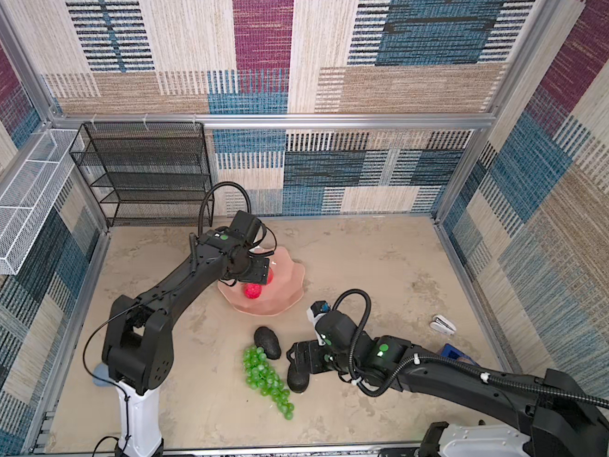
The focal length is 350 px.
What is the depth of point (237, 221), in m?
0.738
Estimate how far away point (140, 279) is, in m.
1.078
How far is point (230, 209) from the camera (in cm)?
124.5
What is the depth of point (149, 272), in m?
1.101
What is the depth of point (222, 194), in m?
1.201
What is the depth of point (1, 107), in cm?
78.8
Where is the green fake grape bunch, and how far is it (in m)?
(259, 374), 0.842 m
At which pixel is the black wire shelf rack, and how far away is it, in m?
(136, 174), 1.124 m
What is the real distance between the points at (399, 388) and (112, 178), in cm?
98.9
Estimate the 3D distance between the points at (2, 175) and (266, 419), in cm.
81.8
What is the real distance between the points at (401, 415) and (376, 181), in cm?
71.4
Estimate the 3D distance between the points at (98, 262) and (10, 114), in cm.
49.2
